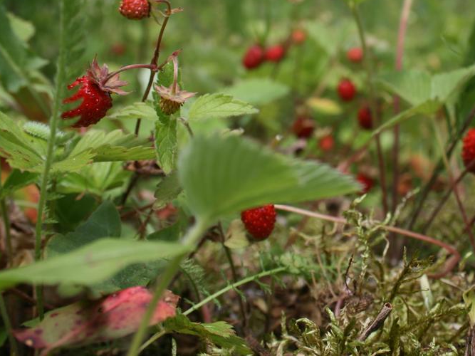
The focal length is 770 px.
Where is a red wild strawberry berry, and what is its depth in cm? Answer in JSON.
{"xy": [93, 95], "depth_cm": 17.8}
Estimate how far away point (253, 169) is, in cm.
13.2
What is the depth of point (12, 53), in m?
0.24
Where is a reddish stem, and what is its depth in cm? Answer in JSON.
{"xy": [392, 229], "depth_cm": 20.0}
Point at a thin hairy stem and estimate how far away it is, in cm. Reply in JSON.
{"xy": [156, 55], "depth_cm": 18.2}
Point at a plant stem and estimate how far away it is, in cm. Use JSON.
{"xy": [396, 97], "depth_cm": 27.3}
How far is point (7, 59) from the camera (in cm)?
23.8
